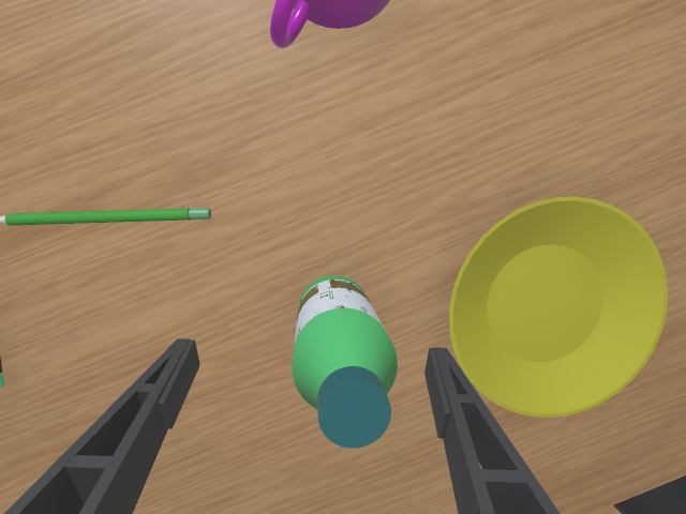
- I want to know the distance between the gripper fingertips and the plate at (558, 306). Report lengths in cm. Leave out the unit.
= 25
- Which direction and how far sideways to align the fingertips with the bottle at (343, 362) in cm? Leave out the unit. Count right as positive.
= 1
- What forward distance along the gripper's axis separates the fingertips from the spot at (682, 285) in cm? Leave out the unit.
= 17
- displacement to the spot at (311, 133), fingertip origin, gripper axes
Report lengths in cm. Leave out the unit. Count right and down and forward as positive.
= (-1, -4, 18)
